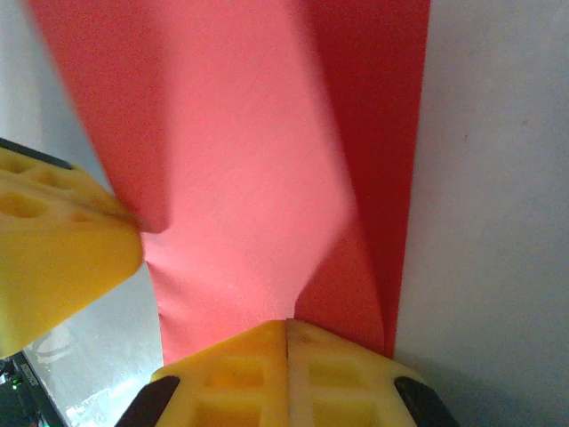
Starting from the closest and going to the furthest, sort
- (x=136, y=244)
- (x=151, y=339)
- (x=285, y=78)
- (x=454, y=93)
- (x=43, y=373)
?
(x=454, y=93) < (x=285, y=78) < (x=136, y=244) < (x=151, y=339) < (x=43, y=373)

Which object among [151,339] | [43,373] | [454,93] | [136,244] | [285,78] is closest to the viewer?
[454,93]

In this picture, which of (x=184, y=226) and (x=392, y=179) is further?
(x=184, y=226)

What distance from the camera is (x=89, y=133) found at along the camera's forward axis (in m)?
0.16

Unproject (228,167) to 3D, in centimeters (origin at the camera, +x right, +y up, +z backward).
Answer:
(-1.5, 1.3, -9.7)

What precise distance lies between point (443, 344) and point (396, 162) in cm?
3.6

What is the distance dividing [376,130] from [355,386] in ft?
0.17

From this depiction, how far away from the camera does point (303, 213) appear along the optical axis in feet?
0.27

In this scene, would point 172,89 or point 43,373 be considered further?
point 43,373

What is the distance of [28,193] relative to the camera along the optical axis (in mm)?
91

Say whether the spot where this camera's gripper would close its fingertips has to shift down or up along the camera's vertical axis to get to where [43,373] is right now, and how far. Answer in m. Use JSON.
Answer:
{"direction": "down", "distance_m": 0.133}

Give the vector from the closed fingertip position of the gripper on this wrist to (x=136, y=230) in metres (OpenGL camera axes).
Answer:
(-0.044, 0.029, -0.007)

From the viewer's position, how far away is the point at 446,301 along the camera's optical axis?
6.5 centimetres

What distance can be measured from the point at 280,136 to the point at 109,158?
9.4cm

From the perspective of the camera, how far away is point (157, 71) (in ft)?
0.34

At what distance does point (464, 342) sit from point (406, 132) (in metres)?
0.04

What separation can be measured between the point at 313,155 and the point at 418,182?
24 millimetres

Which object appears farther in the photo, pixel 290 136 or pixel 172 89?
pixel 172 89

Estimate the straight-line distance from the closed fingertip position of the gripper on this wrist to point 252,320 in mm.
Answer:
15

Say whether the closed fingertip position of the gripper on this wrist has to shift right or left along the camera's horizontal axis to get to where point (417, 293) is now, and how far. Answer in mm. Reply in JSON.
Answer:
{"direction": "right", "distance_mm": 25}

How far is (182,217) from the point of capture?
0.12 m

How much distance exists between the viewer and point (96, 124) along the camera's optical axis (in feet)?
0.48

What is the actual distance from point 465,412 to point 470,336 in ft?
0.05

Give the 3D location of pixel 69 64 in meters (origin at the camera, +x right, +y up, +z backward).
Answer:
(-0.095, 0.067, -0.154)

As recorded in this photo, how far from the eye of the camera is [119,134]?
13.2 centimetres

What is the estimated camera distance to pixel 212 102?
9.5cm

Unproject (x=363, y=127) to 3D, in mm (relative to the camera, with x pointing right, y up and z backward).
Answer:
(16, 17, -69)
